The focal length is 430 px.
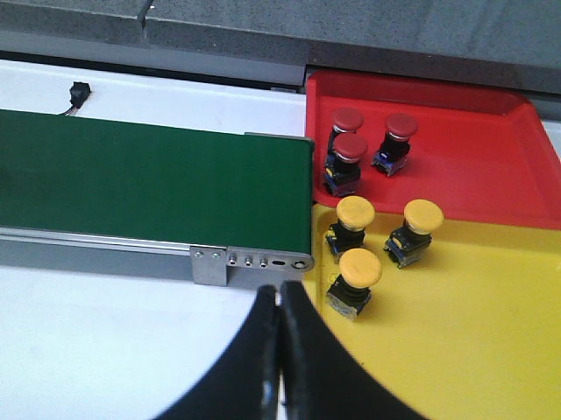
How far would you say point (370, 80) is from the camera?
62.1cm

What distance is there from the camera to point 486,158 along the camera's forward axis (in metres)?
0.589

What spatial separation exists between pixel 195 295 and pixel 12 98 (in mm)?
391

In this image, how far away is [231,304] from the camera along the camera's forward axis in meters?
0.431

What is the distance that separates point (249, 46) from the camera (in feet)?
1.915

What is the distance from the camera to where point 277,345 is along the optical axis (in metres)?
0.085

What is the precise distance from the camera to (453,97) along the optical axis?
0.632 meters

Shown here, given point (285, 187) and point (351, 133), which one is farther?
point (351, 133)

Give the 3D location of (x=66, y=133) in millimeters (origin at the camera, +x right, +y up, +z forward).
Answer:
(-223, 70, 458)

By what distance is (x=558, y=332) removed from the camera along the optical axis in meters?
0.436

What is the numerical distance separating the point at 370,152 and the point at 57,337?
418 millimetres

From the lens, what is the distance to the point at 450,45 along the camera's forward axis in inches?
23.08

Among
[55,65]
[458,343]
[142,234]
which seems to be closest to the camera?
[142,234]

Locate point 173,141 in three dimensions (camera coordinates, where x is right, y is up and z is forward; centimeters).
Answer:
(-11.2, 6.3, 46.6)

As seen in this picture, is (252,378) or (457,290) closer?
(252,378)

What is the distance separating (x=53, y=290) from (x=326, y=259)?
0.277 m

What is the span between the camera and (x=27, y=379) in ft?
1.219

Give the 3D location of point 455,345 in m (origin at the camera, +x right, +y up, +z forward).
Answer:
(0.171, -0.140, 0.420)

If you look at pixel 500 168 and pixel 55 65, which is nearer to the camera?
pixel 500 168

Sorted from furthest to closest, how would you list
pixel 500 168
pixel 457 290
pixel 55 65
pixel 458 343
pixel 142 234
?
1. pixel 55 65
2. pixel 500 168
3. pixel 457 290
4. pixel 458 343
5. pixel 142 234

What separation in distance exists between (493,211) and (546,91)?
0.689ft

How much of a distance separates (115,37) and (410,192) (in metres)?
0.440

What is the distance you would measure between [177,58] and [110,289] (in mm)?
349
